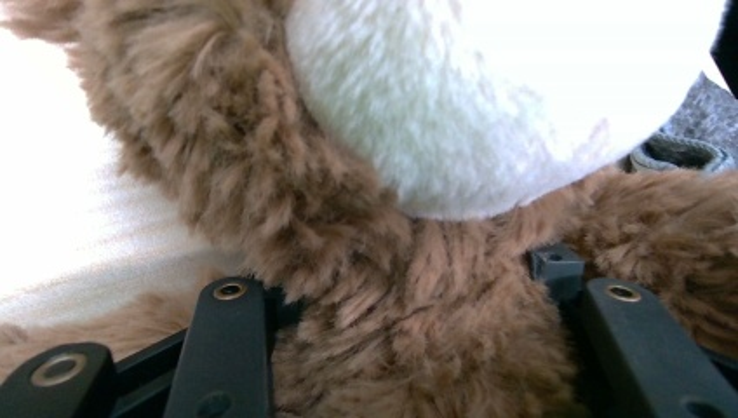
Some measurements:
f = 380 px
Tell which is farther away: pixel 44,317 or pixel 209,323.
Answer: Pixel 44,317
Tell which is farther away: pixel 89,141 or pixel 2,295.
Answer: Pixel 89,141
Tell which is farther away: pixel 220,370 or pixel 93,288.
Answer: Pixel 93,288
depth of pixel 53,105
I need it in centimetres.
Answer: 12.8 centimeters
I need the actual distance from pixel 220,370 to pixel 2,295, not the on-screen one. I need it in centimetres.
Answer: 10.0 centimeters
